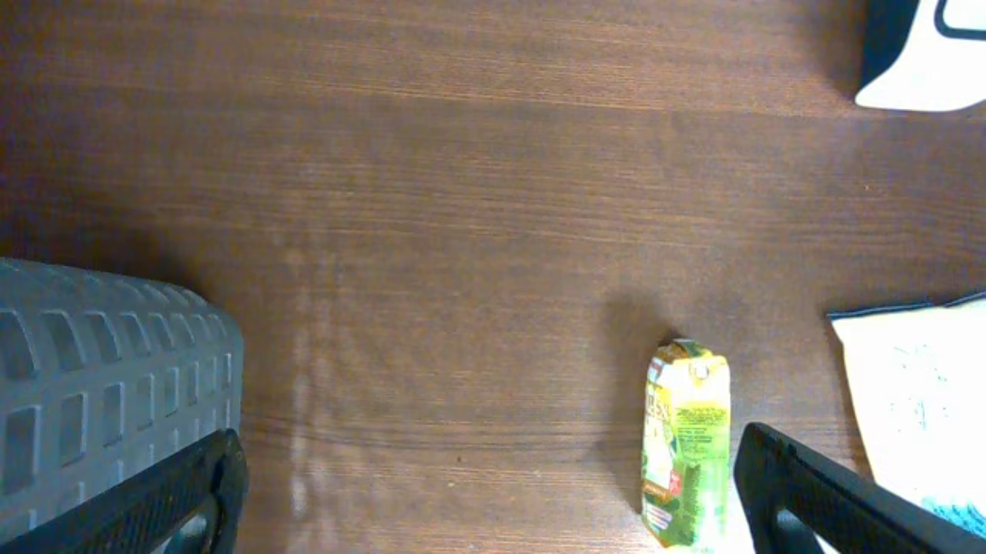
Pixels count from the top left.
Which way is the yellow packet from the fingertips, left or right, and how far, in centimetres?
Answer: right: 12.4 cm
